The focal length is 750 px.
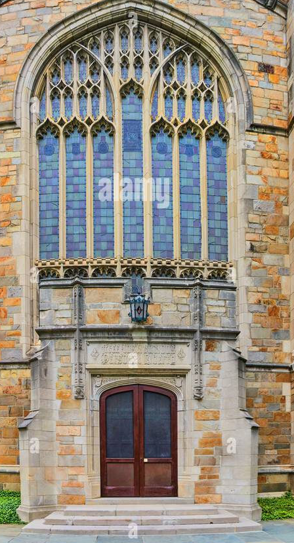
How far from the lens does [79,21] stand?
17.6 meters

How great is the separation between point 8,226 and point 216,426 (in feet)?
21.5

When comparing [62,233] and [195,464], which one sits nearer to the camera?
[195,464]

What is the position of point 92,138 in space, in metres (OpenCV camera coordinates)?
(-1.29, -3.14, 17.45)

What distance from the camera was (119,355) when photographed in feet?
47.8

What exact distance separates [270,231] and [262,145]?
2070mm

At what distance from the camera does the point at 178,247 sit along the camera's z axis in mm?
17158

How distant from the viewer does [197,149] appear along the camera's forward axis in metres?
17.7

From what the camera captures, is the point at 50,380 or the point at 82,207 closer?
the point at 50,380

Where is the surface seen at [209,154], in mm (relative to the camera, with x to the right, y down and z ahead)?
(1485, -2796, 17771)

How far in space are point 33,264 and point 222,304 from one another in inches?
179

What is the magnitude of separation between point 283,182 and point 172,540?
29.2ft

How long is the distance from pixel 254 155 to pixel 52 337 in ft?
21.8

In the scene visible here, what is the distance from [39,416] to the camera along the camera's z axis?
1397 centimetres

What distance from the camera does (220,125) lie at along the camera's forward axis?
1776cm

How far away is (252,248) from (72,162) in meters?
4.66

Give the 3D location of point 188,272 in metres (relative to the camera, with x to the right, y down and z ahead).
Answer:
(0.95, 0.03, 17.04)

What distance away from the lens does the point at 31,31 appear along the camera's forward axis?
17.7 metres

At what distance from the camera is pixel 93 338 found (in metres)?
14.5

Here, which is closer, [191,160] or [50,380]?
[50,380]

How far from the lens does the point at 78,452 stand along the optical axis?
14097mm
